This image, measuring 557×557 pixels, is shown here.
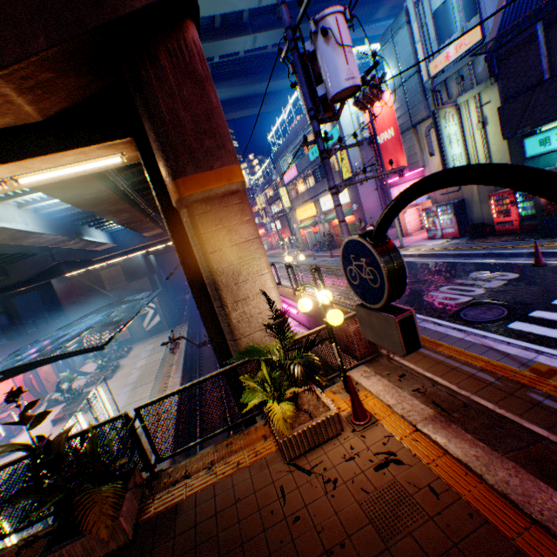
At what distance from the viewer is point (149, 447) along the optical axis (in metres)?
16.3

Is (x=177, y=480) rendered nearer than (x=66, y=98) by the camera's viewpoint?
Yes

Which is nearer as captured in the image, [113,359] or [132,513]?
[132,513]

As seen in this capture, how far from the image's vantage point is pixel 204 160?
548 cm

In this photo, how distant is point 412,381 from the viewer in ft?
17.3

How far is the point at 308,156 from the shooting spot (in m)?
27.2

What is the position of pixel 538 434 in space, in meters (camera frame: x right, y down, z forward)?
(3.44, 2.07, 3.69)

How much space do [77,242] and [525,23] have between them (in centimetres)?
2939

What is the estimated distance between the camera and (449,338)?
652 centimetres

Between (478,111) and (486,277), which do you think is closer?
(486,277)

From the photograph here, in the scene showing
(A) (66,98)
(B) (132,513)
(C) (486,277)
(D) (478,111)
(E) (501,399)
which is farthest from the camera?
(D) (478,111)

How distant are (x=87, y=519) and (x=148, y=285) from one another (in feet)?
146

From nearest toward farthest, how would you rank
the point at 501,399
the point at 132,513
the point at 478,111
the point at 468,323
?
the point at 132,513
the point at 501,399
the point at 468,323
the point at 478,111

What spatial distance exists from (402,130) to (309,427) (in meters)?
19.3

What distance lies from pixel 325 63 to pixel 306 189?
2576 centimetres

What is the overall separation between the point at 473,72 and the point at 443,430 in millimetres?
16745

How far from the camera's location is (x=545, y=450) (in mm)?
3385

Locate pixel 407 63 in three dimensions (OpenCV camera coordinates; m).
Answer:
(7.33, -12.22, 15.80)

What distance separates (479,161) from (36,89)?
17748 mm

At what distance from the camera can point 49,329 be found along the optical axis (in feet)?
115

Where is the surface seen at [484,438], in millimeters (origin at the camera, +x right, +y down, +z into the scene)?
(2704, 2098, 3658)

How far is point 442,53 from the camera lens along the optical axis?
46.1 feet

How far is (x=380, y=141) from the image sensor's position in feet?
65.7
